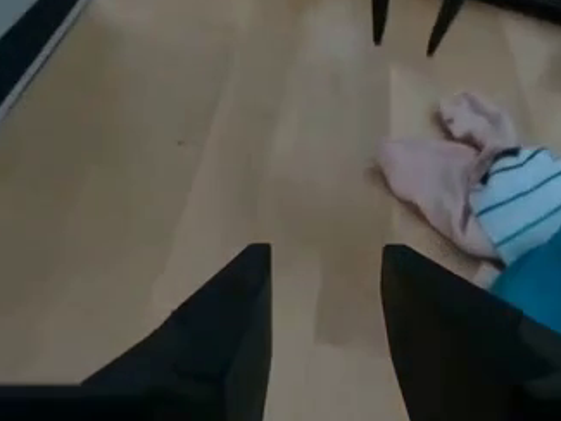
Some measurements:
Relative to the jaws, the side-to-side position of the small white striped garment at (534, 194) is 6.1 in to the right.
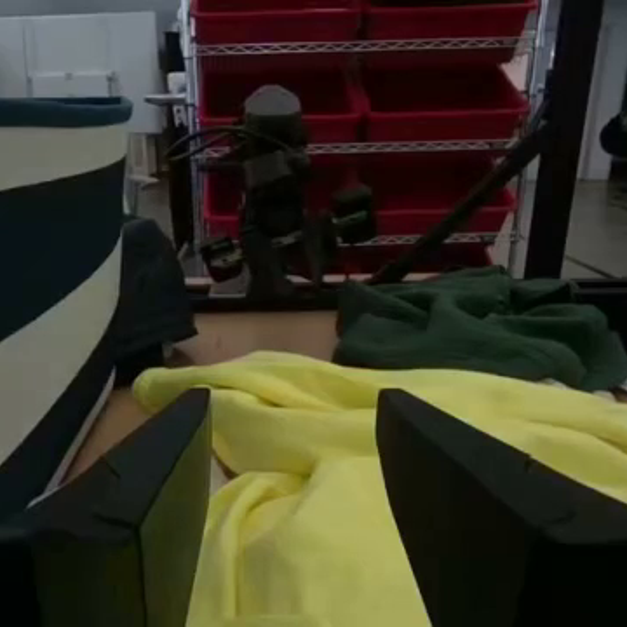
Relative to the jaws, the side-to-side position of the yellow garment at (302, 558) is 0.4 in to the right.
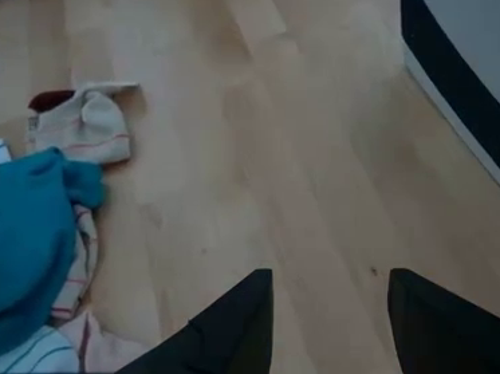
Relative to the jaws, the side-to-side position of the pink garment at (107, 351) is 5.0 in to the left.
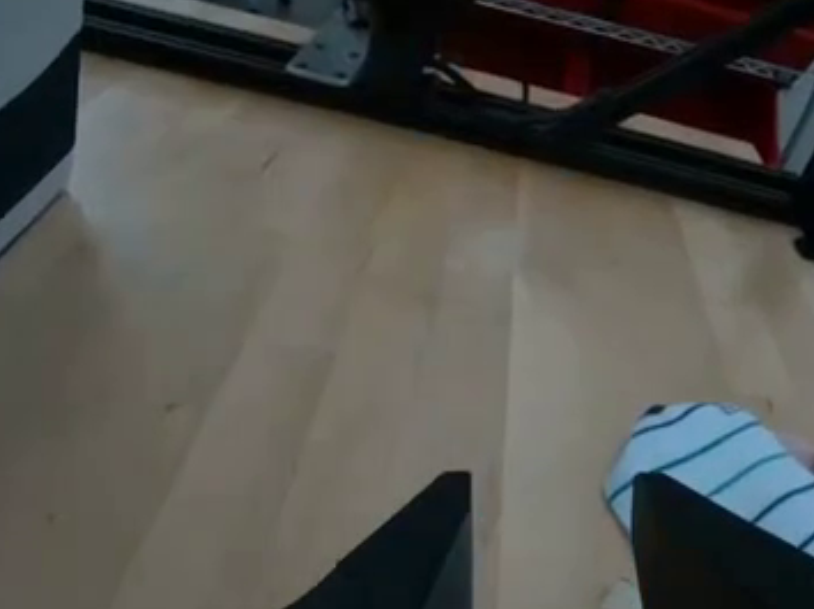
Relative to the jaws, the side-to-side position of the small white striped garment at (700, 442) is 3.3 in to the right.
